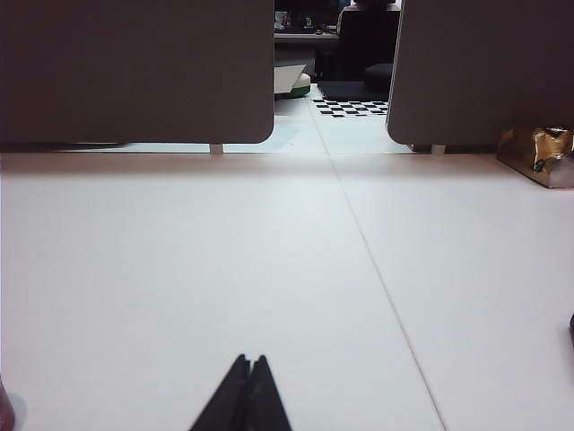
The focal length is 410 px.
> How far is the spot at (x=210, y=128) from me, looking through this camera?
69.6 cm
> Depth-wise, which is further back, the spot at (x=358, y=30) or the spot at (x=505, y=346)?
The spot at (x=358, y=30)
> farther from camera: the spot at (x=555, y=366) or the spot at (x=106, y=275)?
The spot at (x=106, y=275)
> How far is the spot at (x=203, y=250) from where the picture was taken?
44.6 cm
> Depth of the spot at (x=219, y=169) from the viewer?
66.6 cm
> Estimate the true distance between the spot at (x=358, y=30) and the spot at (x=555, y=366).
270.3 cm
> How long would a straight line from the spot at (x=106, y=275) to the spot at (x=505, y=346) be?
36.4 cm
